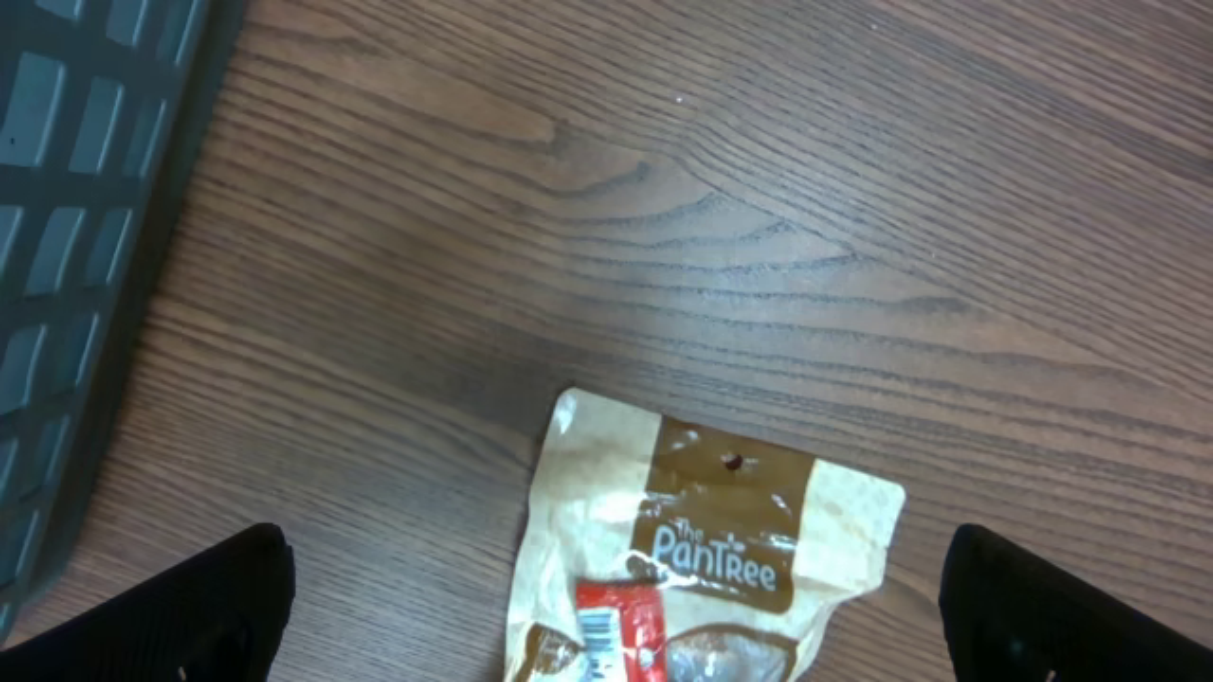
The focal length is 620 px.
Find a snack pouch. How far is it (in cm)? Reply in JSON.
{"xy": [709, 537], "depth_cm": 24.9}
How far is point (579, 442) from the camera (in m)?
0.25
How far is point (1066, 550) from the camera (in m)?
0.28
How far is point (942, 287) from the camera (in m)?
0.26
